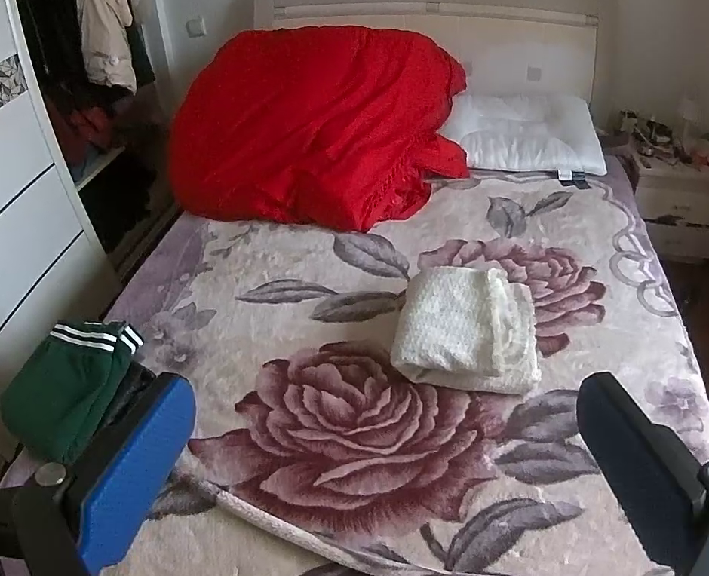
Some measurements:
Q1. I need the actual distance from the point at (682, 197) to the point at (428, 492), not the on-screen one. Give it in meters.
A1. 1.559 m.

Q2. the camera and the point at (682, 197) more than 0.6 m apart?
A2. Yes.

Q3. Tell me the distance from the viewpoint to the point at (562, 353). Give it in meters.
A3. 0.909 m.

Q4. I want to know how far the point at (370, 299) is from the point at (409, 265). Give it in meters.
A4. 0.157 m.

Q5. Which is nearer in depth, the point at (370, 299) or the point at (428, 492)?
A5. The point at (428, 492).

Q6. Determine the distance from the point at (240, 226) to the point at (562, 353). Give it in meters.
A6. 0.954 m.

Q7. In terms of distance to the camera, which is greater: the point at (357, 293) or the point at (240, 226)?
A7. The point at (240, 226).

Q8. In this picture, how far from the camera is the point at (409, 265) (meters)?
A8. 1.171 m.

